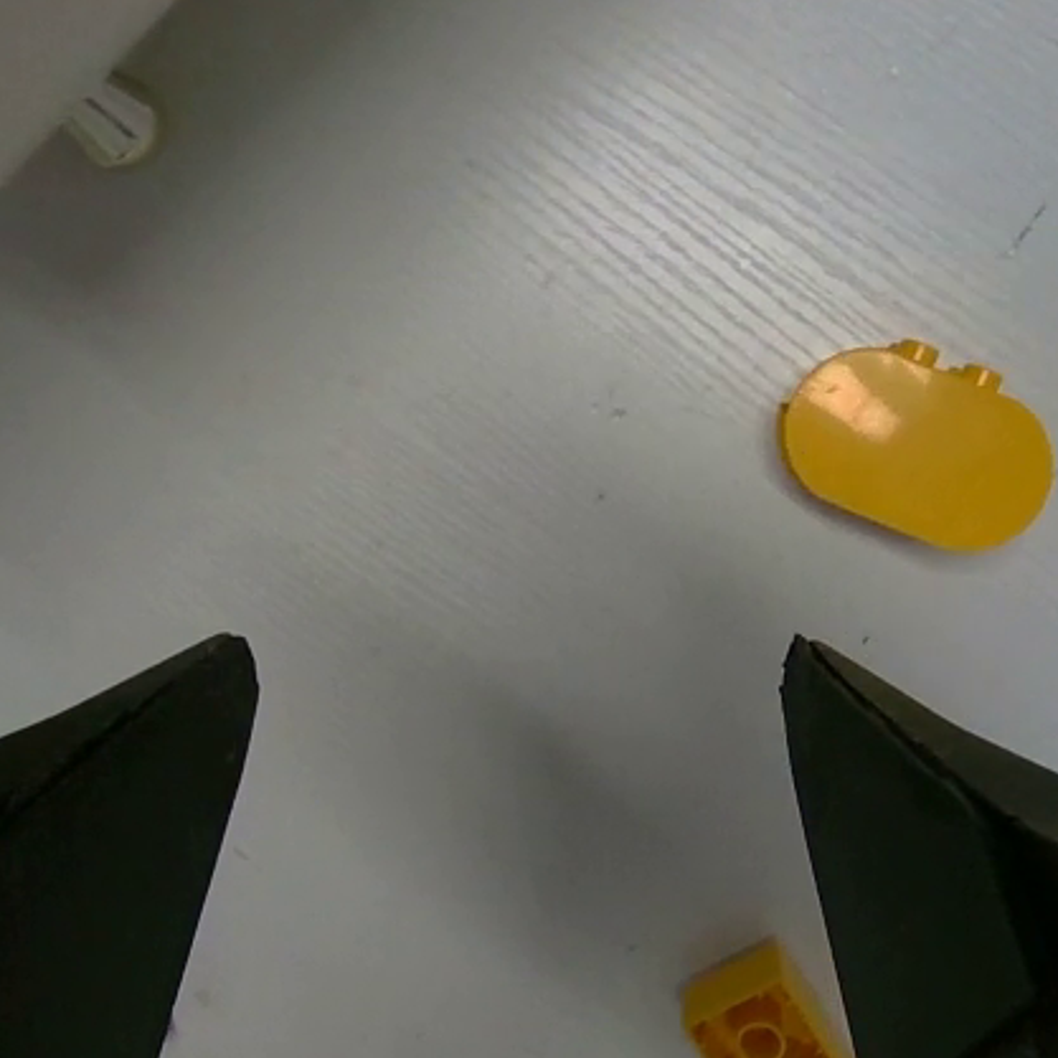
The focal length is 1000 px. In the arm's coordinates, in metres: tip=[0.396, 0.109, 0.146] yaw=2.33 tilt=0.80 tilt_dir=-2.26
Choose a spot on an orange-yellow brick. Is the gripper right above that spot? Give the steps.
Orange-yellow brick: at (752, 1018)
Where the gripper would land: (600, 566)
Gap right in the picture ≈ 0.043 m
Gap up in the picture ≈ -0.121 m
Picture right, in the arm's axes = (cos(yaw), sin(yaw)) = (cos(2.33), sin(2.33)) = (-0.688, 0.725)
Picture up, in the arm's axes = (-sin(yaw), cos(yaw)) = (-0.725, -0.688)
Move = gap right × picture right + gap up × picture up = 0.043 × (-0.688, 0.725) + (-0.121) × (-0.725, -0.688) = (0.058, 0.114) m
Target = tip + move = (0.396, 0.109) + (0.058, 0.114) = (0.454, 0.223) m
Distance to move = √(0.058² + 0.114²) = 0.128 m
Lined up (within 0.02 m)? 0.128 ≥ 0.02, so no
